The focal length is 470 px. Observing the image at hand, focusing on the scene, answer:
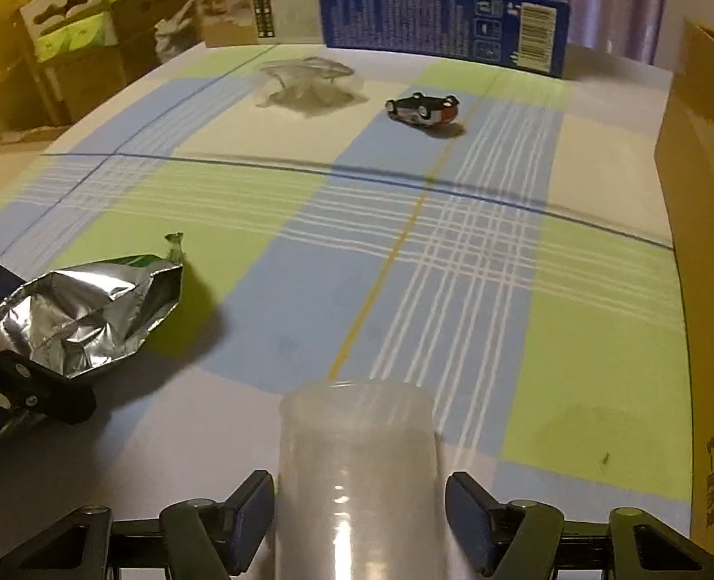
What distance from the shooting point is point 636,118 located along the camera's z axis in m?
0.39

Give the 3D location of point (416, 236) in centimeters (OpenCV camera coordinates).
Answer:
(3.3, -3.0, 26.6)

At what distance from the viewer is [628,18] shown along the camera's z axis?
1062 mm

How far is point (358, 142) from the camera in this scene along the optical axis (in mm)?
349

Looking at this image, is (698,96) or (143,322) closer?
(143,322)

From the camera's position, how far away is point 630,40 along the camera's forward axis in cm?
110.5

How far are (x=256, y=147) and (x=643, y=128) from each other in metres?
0.34

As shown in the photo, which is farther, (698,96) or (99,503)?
(698,96)

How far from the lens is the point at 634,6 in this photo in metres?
1.03

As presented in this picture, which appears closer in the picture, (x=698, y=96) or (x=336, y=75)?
(x=698, y=96)

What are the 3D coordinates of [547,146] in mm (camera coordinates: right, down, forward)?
(144, -115, 341)

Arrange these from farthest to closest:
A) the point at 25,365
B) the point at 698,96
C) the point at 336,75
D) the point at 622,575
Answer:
the point at 336,75 > the point at 698,96 > the point at 25,365 > the point at 622,575

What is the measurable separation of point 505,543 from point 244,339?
159 millimetres

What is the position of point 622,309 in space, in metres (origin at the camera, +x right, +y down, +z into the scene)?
(0.136, 0.006, 0.221)

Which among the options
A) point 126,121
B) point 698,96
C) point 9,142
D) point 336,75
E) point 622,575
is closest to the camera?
point 622,575

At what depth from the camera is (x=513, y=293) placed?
231 mm

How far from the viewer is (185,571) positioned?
0.06 metres

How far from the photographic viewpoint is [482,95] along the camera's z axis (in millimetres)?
412

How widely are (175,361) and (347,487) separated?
0.13 metres

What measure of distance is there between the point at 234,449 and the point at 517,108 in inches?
14.32

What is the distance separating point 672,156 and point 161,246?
1.126 ft

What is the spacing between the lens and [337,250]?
261 millimetres

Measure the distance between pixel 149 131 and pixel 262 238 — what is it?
233mm
